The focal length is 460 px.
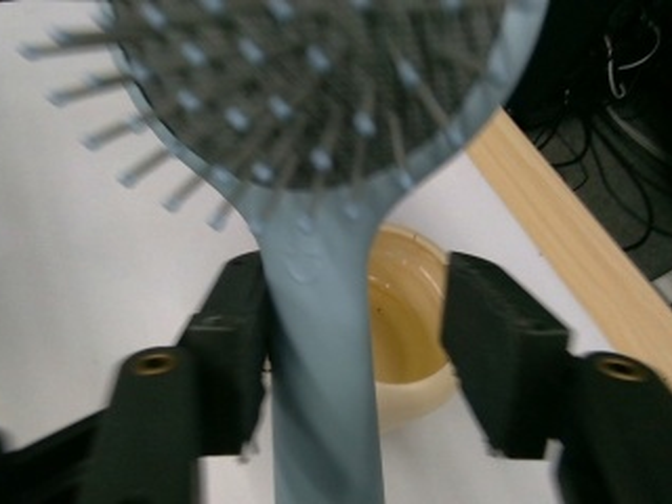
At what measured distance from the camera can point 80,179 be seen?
325 mm

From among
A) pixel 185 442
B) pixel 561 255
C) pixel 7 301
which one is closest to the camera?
pixel 185 442

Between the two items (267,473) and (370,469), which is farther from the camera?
(267,473)

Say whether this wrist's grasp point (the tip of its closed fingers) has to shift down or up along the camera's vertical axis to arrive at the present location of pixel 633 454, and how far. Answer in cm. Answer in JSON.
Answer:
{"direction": "down", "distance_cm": 1.7}

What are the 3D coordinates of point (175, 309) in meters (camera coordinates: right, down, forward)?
(-0.105, 0.038, 0.293)

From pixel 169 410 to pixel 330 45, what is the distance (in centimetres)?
5.9

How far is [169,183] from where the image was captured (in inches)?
13.30

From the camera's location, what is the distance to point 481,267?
9.3cm

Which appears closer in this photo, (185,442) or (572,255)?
(185,442)

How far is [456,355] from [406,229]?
0.152 metres

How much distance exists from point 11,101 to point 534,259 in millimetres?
432

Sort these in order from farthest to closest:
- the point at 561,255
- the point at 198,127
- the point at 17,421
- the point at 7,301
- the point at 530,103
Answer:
the point at 530,103 → the point at 561,255 → the point at 7,301 → the point at 17,421 → the point at 198,127

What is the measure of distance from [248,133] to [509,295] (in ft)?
0.176

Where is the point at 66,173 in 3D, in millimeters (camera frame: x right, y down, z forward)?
(-199, -58, 325)

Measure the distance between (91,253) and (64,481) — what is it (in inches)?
10.85

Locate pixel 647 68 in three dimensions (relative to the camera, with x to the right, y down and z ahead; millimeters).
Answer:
(890, -526, 1344)

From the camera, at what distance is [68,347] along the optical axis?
0.269 meters

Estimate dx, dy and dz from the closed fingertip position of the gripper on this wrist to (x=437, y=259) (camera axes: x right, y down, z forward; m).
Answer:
(0.049, -0.003, 0.126)

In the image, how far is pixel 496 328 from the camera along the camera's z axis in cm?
7.8

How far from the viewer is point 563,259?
1.312 feet

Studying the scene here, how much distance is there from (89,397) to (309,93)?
257 mm

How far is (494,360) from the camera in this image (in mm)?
78

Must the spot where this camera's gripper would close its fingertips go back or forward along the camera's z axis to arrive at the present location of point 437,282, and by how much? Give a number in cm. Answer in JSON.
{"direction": "forward", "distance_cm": 13.6}

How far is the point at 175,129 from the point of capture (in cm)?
7.7

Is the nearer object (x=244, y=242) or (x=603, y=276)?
(x=244, y=242)

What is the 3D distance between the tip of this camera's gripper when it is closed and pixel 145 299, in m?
0.222

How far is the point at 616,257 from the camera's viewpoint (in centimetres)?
41.5
